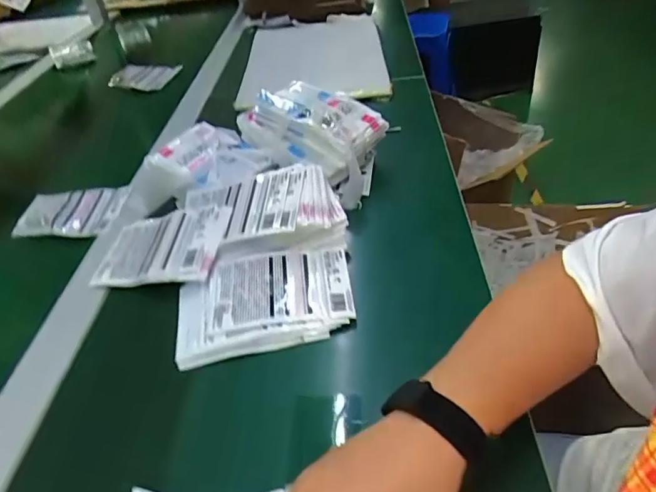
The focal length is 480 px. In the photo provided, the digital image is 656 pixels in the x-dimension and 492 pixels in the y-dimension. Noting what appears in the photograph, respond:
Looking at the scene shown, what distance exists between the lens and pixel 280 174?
0.554 metres

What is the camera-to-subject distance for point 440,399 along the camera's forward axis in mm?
289

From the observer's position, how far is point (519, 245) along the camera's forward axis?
44.03 inches

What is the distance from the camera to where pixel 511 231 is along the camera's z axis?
110.2cm

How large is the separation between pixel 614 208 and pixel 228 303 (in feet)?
2.927

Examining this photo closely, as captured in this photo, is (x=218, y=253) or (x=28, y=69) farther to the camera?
(x=28, y=69)

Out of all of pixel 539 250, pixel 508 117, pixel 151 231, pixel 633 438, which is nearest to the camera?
pixel 633 438

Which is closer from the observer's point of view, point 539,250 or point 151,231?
point 151,231

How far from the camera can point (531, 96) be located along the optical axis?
239.4cm

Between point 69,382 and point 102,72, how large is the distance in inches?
39.55

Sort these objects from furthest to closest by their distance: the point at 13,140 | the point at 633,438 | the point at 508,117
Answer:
the point at 508,117
the point at 13,140
the point at 633,438

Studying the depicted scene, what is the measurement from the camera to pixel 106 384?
23.83 inches

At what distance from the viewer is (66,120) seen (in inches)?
53.13

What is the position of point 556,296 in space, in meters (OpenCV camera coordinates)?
(0.174, 0.038, 0.368)

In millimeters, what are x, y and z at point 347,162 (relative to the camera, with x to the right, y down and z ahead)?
(24, -103, 595)

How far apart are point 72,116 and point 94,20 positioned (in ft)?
1.032

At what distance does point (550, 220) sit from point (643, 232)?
2.654ft

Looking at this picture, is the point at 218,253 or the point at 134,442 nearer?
the point at 218,253

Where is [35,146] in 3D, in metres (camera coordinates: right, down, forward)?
(-0.828, -0.283, 1.372)

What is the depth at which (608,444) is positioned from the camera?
47.3cm

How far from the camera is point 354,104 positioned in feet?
2.105

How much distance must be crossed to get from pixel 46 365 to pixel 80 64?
862 millimetres

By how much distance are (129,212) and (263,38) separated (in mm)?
751
